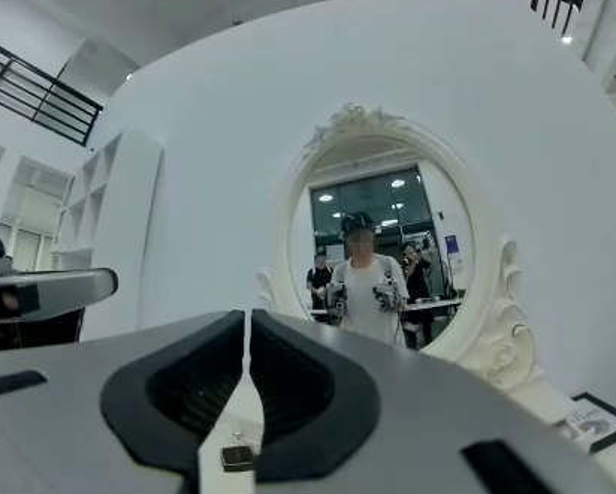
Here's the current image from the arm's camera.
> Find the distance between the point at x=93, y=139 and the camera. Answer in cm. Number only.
178.4
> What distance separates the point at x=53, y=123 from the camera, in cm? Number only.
153.0
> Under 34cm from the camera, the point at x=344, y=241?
No.
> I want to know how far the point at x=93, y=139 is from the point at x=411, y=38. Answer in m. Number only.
3.333
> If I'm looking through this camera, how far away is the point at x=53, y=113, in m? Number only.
1.485
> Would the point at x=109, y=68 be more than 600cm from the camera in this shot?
No.
